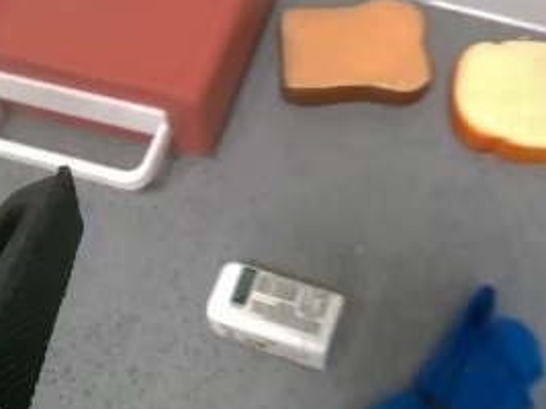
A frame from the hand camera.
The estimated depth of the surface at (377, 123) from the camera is 52 cm.
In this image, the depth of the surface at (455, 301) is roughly 45 cm.
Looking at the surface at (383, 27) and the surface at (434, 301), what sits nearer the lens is the surface at (434, 301).
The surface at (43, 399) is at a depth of 43 cm.
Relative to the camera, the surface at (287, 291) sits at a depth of 41 cm.
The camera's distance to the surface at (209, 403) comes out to 42 cm.
